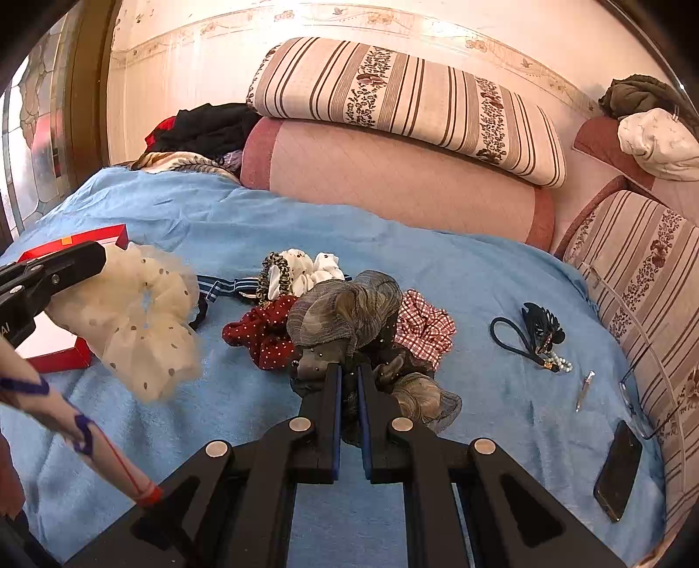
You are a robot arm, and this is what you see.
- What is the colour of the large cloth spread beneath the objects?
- The large cloth is blue.
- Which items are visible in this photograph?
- Visible items include several scrunchies, a red-edged box, a smartphone, striped cushions, piled clothing, a blue cloth and black gripper jaws.
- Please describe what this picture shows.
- The picture shows a black gripper reaching towards a pile of fabric scrunchies on a cloth-covered surface, with patterned cushions and clothing behind it.
- How much is the distance from the bedspread near (481, 284) to the surface at (493, 422)? (in meters)
- about 0.236 metres
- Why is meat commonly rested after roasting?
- Resting allows the juices to redistribute, so that less liquid is lost when the meat is carved.
